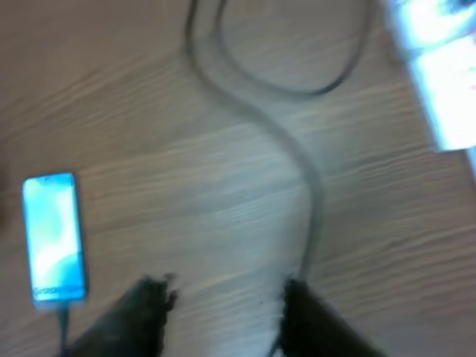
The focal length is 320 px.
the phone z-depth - 403 mm
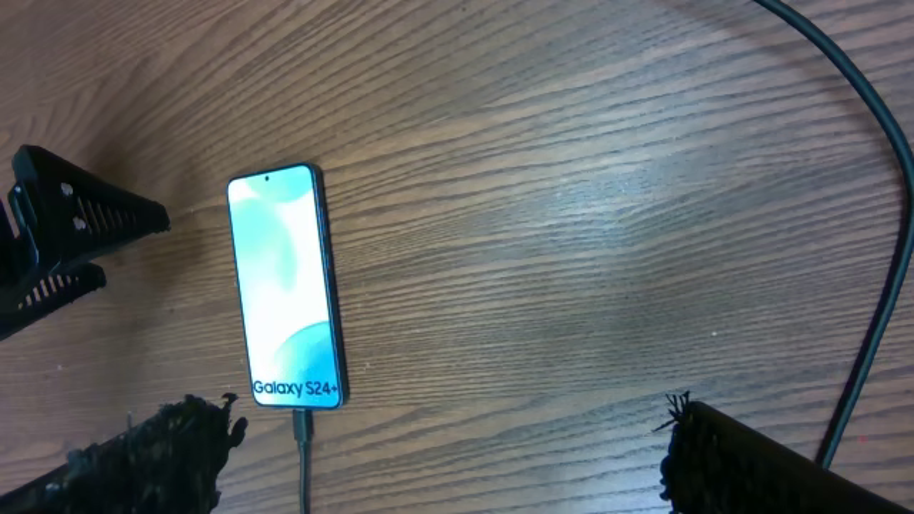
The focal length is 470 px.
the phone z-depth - 298 mm
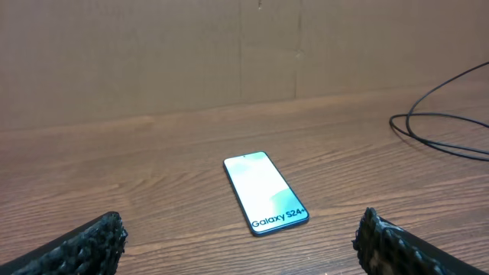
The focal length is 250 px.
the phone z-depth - 319 mm
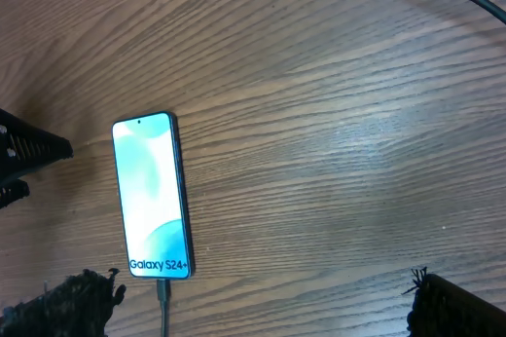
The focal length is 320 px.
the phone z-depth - 298 mm
